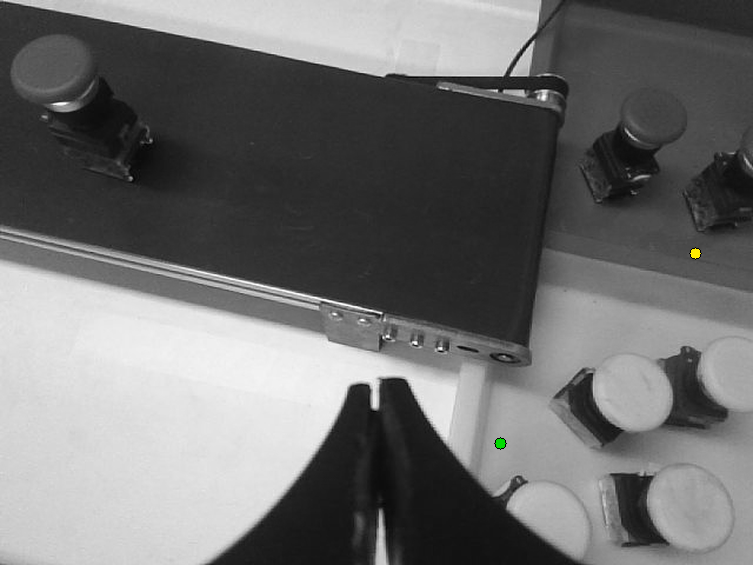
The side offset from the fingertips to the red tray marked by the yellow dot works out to 8.2 inches right.
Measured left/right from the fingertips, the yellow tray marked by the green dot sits 2.8 inches right.
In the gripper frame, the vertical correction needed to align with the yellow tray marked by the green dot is 5.7 inches down.
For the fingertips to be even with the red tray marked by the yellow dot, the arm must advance 10.6 inches.
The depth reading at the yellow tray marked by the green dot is 13.5 inches.
